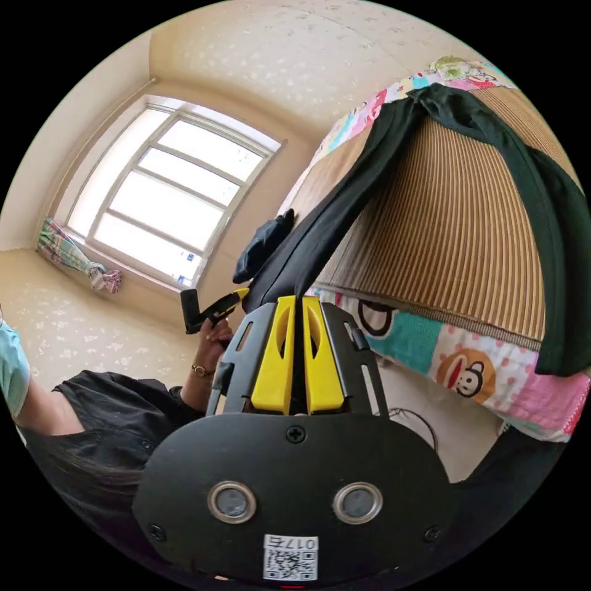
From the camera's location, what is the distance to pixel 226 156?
126.6 cm

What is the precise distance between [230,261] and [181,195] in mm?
836

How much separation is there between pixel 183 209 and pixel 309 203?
130.5 centimetres

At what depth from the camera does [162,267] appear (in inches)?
49.52

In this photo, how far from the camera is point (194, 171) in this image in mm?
1181

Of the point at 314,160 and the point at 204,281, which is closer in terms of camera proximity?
the point at 314,160

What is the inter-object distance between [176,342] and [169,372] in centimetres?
35.9

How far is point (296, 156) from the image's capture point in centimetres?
131.7

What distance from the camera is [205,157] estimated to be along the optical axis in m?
1.19

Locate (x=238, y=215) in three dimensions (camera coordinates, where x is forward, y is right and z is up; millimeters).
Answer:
(1298, -491, 725)

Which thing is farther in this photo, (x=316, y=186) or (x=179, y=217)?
(x=179, y=217)

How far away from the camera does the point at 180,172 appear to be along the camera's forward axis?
1129 millimetres

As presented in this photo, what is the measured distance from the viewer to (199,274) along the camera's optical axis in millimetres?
1317

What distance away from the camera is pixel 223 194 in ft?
4.43

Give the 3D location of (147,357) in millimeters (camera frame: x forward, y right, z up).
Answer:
(810, -944, -349)

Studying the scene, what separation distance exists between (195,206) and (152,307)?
976 millimetres

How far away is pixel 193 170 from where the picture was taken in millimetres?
1176

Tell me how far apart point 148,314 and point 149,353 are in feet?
1.70

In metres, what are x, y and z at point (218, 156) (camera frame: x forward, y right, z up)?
(1.233, -0.779, 1.441)

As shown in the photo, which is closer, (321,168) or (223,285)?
(321,168)

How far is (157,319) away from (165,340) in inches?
12.58
